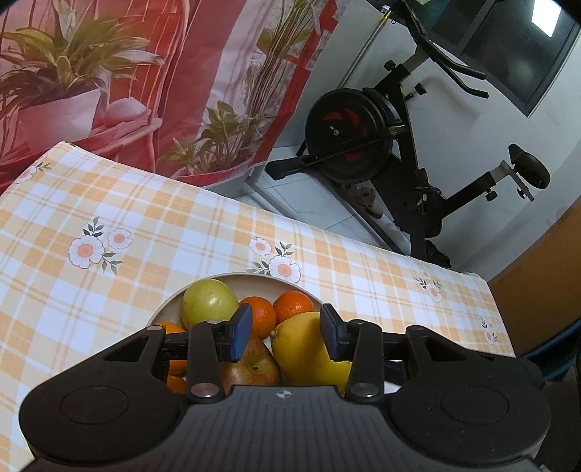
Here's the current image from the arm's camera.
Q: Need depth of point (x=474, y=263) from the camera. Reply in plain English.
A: Depth: 117.8 cm.
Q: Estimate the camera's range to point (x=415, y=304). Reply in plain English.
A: Close to 35.9 cm.
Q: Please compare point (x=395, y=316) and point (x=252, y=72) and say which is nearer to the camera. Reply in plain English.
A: I'd say point (x=395, y=316).
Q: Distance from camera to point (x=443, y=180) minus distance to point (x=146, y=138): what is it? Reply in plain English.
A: My estimate is 73.0 cm.
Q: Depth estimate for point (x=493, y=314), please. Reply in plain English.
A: About 44.6 cm.
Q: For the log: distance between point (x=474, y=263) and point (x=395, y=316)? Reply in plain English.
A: About 120.8 cm.
